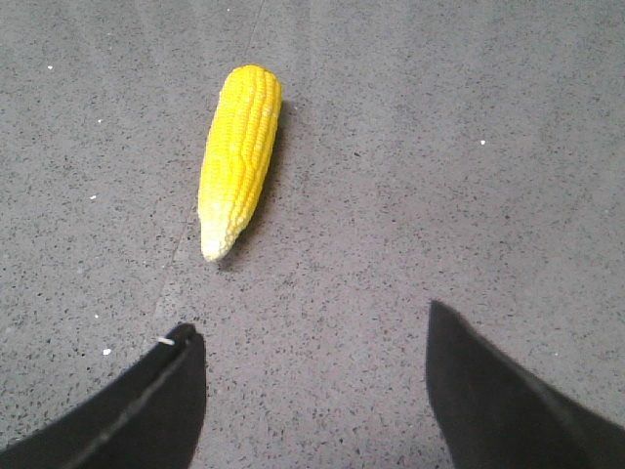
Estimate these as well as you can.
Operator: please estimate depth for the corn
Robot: Its depth is about 34.8 centimeters.
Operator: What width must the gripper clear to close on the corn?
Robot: I'd put it at 4.6 centimeters.
